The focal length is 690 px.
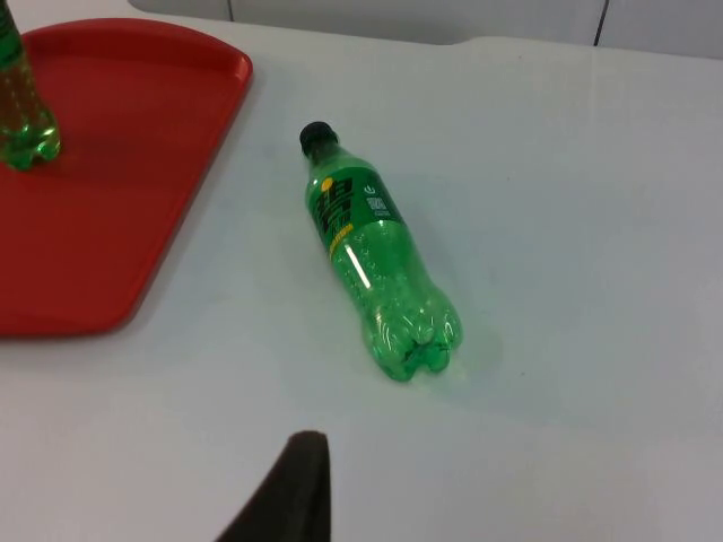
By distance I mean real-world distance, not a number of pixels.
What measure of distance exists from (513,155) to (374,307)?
237mm

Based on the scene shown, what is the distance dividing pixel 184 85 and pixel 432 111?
0.242 metres

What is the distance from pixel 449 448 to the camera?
42.4 cm

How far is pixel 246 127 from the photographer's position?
2.084 feet

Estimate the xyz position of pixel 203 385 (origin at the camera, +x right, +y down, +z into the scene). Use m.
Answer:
(-0.103, 0.063, 0.455)

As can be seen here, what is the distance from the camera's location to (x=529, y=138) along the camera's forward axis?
2.039 feet

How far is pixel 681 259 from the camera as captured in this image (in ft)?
1.723

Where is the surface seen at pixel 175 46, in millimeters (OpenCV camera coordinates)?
(-182, -241, 685)

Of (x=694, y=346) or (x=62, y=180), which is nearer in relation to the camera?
(x=694, y=346)

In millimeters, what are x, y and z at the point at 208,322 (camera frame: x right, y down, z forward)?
(-108, 23, 489)

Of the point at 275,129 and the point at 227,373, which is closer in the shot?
the point at 227,373

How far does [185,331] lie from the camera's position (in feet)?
1.588

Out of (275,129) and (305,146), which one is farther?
(275,129)

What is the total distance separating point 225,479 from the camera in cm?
41.3

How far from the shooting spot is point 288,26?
0.772 metres

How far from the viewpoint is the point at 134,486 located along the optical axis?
41.0cm

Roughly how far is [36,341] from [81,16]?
0.444m

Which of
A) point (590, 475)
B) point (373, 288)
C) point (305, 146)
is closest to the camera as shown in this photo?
point (590, 475)

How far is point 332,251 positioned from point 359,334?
62 millimetres

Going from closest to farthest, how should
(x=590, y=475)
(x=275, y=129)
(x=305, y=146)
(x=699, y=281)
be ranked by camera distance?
(x=590, y=475)
(x=699, y=281)
(x=305, y=146)
(x=275, y=129)

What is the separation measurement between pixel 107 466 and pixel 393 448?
6.81 inches

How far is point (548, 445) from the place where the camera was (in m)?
0.426

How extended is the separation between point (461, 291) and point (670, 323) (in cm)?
14.5
